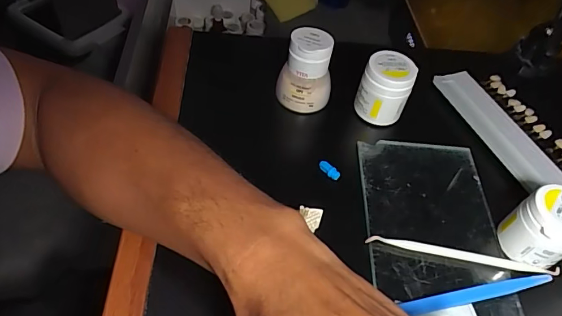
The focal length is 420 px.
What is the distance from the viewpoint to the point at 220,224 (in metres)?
0.212

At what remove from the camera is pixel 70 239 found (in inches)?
44.05

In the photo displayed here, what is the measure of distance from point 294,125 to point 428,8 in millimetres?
436

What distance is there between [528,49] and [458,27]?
0.261 m

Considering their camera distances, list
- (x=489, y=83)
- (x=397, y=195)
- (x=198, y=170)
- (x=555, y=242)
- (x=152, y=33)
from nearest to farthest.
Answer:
(x=198, y=170) → (x=555, y=242) → (x=397, y=195) → (x=489, y=83) → (x=152, y=33)

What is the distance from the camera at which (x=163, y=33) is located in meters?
1.027

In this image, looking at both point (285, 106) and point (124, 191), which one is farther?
point (285, 106)

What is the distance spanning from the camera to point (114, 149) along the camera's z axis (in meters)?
0.261

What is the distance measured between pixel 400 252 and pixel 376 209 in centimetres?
3.7

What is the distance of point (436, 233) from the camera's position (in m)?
0.306

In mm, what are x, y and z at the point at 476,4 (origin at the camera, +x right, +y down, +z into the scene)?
(319, -250, 668)

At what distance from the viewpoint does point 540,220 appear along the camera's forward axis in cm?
27.4

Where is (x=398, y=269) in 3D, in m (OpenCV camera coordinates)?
(0.083, 0.079, 0.294)

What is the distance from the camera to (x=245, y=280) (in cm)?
19.6

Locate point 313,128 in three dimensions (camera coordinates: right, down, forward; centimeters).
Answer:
(3.1, -2.8, 39.3)

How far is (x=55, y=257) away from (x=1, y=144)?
3.101 feet

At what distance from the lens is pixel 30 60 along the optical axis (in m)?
0.311

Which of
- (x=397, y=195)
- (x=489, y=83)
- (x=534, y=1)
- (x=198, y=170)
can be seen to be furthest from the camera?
(x=534, y=1)

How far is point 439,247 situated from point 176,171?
0.636 feet

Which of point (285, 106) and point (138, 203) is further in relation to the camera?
point (285, 106)

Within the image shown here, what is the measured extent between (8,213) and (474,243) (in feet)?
3.877

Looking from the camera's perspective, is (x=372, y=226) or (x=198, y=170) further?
(x=372, y=226)

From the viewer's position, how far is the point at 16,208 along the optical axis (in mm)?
1119
